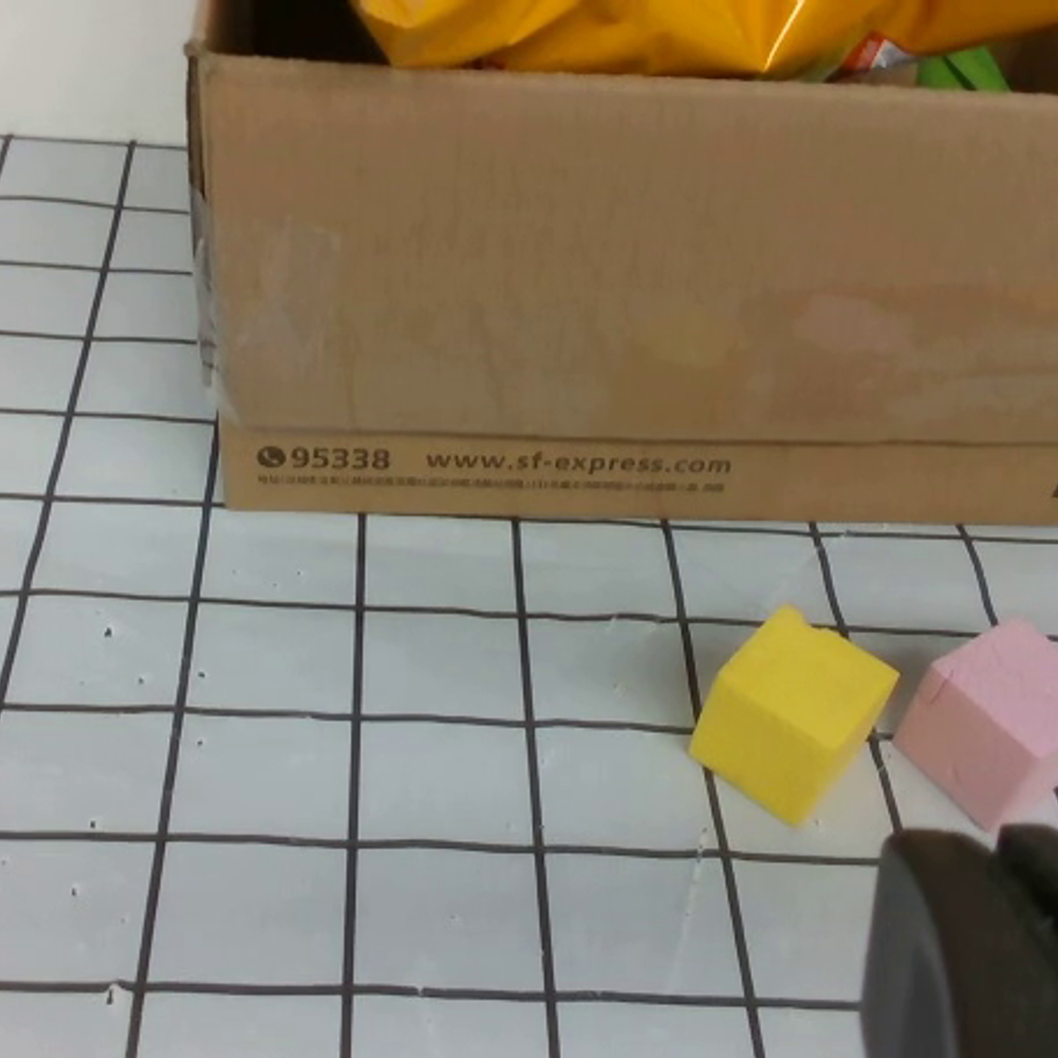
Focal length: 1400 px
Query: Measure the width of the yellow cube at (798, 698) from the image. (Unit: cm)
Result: Best guess: 3.9 centimetres.
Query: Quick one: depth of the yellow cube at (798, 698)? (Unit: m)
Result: It's roughly 0.367 metres from the lens.
